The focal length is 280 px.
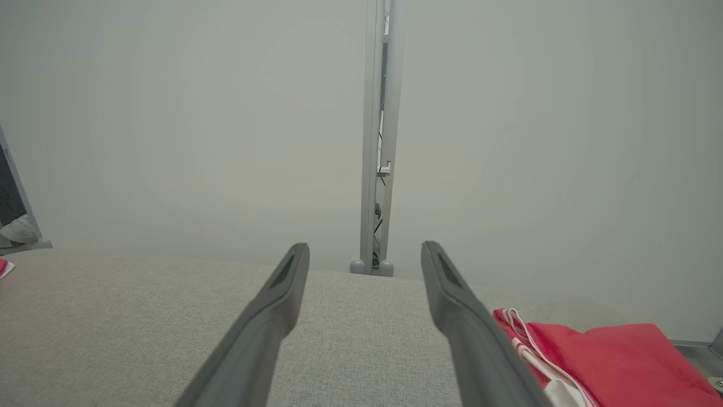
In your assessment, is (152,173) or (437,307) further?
(152,173)

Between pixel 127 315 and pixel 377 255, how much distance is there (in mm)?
534

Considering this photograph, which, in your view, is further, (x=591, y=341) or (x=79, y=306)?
(x=79, y=306)

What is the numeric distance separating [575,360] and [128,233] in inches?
38.83

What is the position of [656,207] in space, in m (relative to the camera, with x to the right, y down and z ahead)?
(0.655, -0.041, 0.597)

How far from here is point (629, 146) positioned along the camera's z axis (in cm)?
56.3

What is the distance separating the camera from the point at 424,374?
0.827 ft

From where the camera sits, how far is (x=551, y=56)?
527 millimetres

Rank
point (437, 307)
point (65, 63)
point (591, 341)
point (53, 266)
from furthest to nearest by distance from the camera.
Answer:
point (65, 63) > point (53, 266) > point (591, 341) > point (437, 307)

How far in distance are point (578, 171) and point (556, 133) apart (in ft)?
0.33

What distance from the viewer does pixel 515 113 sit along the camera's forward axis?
571 millimetres

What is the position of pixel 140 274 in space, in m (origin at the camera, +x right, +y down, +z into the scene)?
(-0.325, 0.072, 0.404)

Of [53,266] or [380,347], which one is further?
[53,266]

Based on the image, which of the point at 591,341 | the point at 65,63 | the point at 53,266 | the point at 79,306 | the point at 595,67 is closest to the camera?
the point at 591,341

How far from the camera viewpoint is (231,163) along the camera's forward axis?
2.182ft

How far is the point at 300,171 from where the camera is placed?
658 mm

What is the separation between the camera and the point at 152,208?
28.52 inches

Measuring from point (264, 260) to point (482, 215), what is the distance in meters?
0.56

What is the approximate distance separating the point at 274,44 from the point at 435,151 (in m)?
0.40

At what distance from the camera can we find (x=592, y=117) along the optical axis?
554 millimetres

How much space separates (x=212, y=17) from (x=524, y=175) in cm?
73.7

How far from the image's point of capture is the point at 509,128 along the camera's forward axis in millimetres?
582

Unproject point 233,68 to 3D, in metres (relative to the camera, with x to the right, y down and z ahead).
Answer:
(-0.275, -0.337, 0.591)
